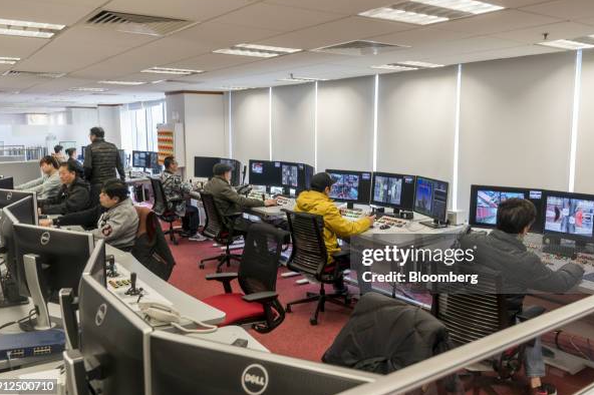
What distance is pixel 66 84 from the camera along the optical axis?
797 centimetres

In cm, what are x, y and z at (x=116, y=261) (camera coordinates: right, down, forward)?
(-121, 43, 319)

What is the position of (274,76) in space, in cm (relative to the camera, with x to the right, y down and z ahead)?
(-33, -177, 696)

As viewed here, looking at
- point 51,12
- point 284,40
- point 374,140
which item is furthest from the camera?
point 374,140

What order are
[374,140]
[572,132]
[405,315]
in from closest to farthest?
1. [405,315]
2. [572,132]
3. [374,140]

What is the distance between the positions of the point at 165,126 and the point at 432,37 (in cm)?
689

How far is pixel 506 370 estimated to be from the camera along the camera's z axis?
2.84 m

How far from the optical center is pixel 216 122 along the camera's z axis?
9.87 meters

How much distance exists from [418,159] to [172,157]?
395cm

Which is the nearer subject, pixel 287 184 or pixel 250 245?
pixel 250 245

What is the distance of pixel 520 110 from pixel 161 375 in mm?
5180

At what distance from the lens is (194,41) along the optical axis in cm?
408

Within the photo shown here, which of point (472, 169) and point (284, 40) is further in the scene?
point (472, 169)

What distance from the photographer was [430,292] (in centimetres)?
319

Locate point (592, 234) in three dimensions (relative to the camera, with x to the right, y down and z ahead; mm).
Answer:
(2169, 269, 3506)

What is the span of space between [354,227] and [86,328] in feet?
10.2

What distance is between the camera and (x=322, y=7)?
2900 mm

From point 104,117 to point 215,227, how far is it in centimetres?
1059

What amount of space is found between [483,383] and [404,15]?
8.04 feet

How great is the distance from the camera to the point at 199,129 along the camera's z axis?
9627mm

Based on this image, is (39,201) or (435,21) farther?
(39,201)

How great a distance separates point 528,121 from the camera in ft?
17.0

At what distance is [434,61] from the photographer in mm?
5414
